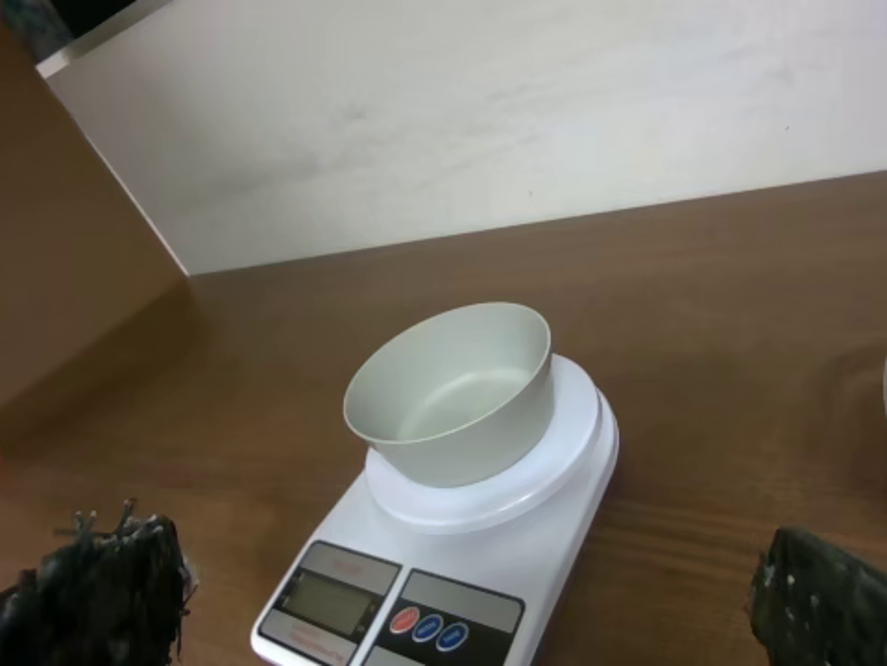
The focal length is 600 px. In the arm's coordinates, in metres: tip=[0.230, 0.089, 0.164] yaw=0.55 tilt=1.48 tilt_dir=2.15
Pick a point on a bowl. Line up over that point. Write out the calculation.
Bowl: at (449, 396)
Where the gripper would land: below the image
Error right in the image ≈ -0.071 m
Error up in the image ≈ 0.245 m
Image right, in the arm's axes = (cos(yaw), sin(yaw)) = (cos(0.55), sin(0.55)) = (0.853, 0.523)
Image up, in the arm's axes = (-sin(yaw), cos(yaw)) = (-0.523, 0.853)
Move = error right · image right + error up · image up = -0.071 · (0.853, 0.523) + 0.245 · (-0.523, 0.853) = (-0.189, 0.172) m
Goal = tip + move = (0.230, 0.089) + (-0.189, 0.172) = (0.041, 0.261) m
Length of the move = √((-0.189)² + 0.172²) = 0.256 m
Lined up before moving (within 0.02 m)? 0.256 ≥ 0.02, so no
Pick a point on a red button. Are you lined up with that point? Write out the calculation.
Red button: at (403, 620)
Where the gripper would land: below the image
Error right in the image ≈ -0.097 m
Error up in the image ≈ 0.111 m
Image right, in the arm's axes = (cos(yaw), sin(yaw)) = (cos(0.55), sin(0.55)) = (0.853, 0.523)
Image up, in the arm's axes = (-sin(yaw), cos(yaw)) = (-0.523, 0.853)
Move = error right · image right + error up · image up = -0.097 · (0.853, 0.523) + 0.111 · (-0.523, 0.853) = (-0.141, 0.044) m
Goal = tip + move = (0.230, 0.089) + (-0.141, 0.044) = (0.089, 0.133) m
Length of the move = √((-0.141)² + 0.044²) = 0.148 m
Lined up (within 0.02 m)? 0.148 ≥ 0.02, so no
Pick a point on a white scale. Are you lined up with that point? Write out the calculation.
White scale: at (424, 579)
Where the gripper would land: below the image
Error right in the image ≈ -0.087 m
Error up in the image ≈ 0.128 m
Image right, in the arm's axes = (cos(yaw), sin(yaw)) = (cos(0.55), sin(0.55)) = (0.853, 0.523)
Image up, in the arm's axes = (-sin(yaw), cos(yaw)) = (-0.523, 0.853)
Move = error right · image right + error up · image up = -0.087 · (0.853, 0.523) + 0.128 · (-0.523, 0.853) = (-0.141, 0.064) m
Goal = tip + move = (0.230, 0.089) + (-0.141, 0.064) = (0.089, 0.153) m
Length of the move = √((-0.141)² + 0.064²) = 0.155 m
Lined up (within 0.02 m)? 0.155 ≥ 0.02, so no
